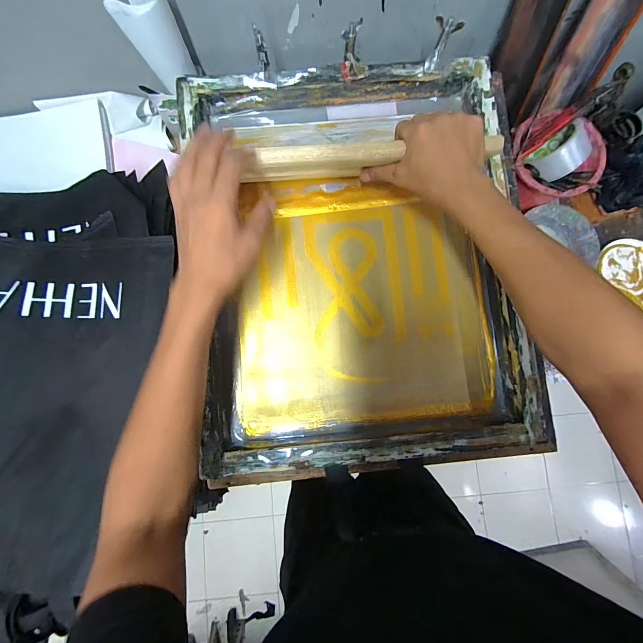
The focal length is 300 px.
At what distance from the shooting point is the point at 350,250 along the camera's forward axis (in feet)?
1.466

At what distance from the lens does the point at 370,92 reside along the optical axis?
1.476 feet

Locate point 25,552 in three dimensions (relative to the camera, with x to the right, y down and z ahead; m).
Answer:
(-0.406, 0.317, 0.408)

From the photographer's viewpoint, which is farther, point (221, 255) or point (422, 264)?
point (422, 264)

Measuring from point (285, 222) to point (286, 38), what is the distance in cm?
34.5

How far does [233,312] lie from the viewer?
1.425 feet

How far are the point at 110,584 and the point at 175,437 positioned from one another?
0.358 ft

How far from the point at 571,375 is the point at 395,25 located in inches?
24.13

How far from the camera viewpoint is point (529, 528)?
1254 mm

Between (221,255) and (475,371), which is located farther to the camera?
(475,371)

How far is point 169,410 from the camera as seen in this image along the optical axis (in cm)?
28.2

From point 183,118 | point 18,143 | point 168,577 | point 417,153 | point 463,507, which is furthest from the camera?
point 463,507

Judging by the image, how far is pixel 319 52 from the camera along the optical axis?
53.8 centimetres

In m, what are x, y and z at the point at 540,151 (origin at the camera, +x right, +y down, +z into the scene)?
(0.409, -0.318, 0.556)

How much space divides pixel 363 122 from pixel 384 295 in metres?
0.281

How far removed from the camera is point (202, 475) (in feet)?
1.243

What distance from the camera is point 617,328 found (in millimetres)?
239

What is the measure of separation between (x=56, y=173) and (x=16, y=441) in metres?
0.670

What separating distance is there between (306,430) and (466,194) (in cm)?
35.5

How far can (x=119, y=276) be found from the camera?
1.551 ft

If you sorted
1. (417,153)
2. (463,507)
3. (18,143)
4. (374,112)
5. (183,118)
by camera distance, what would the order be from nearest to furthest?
(417,153)
(183,118)
(374,112)
(18,143)
(463,507)

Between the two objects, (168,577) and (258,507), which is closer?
(168,577)

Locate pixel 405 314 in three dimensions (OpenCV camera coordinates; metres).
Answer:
(0.125, -0.010, 0.440)
